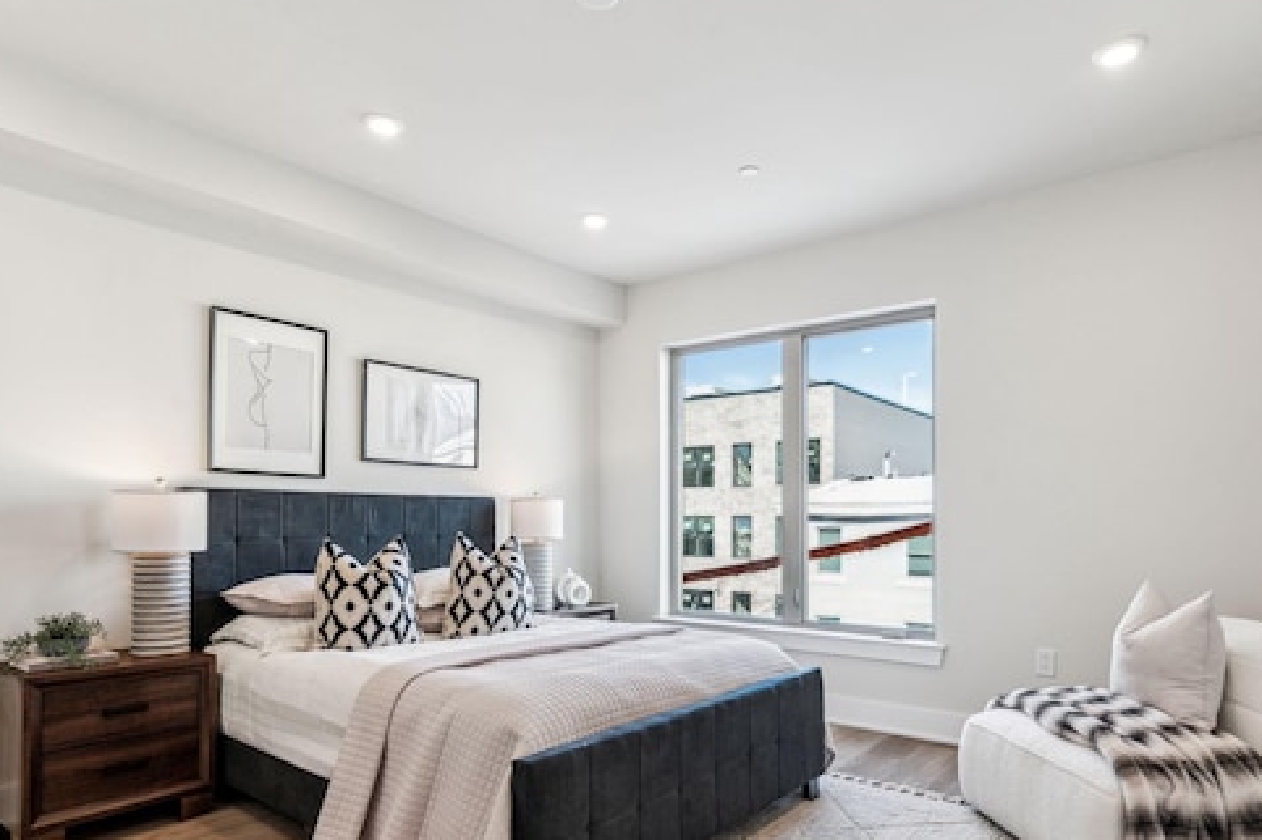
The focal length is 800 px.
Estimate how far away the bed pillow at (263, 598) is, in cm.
329.9
